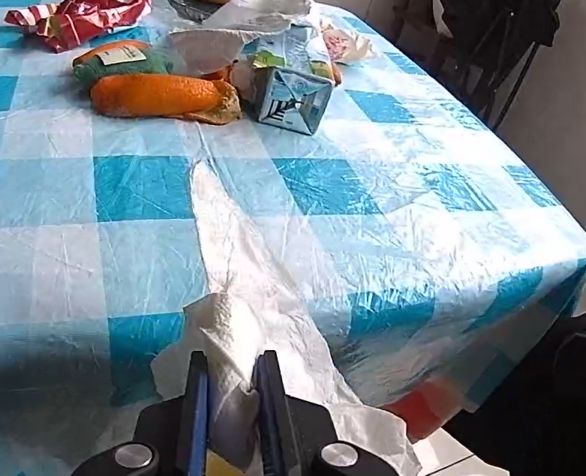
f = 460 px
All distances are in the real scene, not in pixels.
> need distance point (70, 427) to point (299, 55)
Answer in a sentence.
A straight line from point (70, 427) to point (299, 55) would be 0.307 m long.
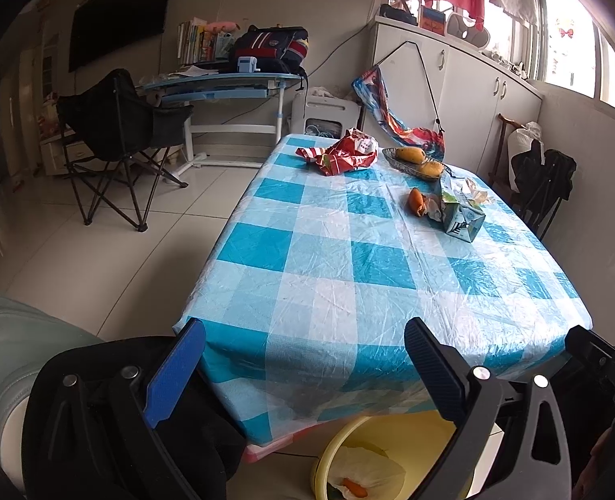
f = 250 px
> need distance point (328, 353) to point (143, 397)
Answer in a sentence.
A straight line from point (328, 353) to point (143, 397) would be 0.110 m long.
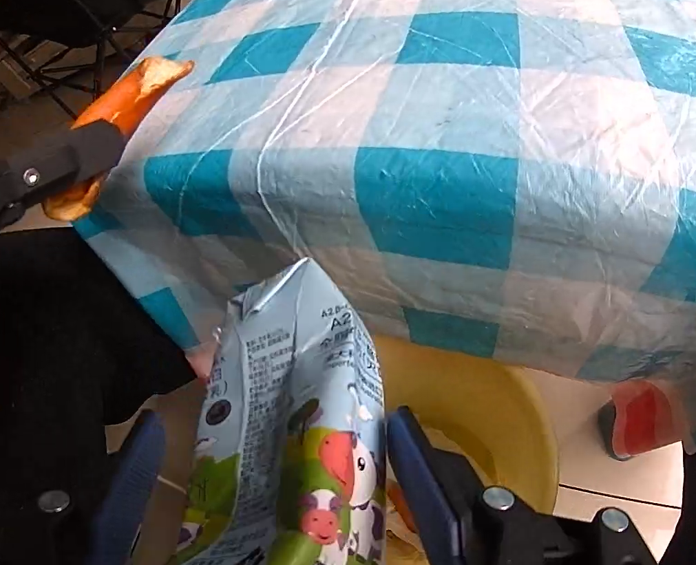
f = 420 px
> need distance point (474, 234) to point (272, 246)
Answer in a sentence.
A straight line from point (474, 234) to point (272, 246) would be 0.094 m long.
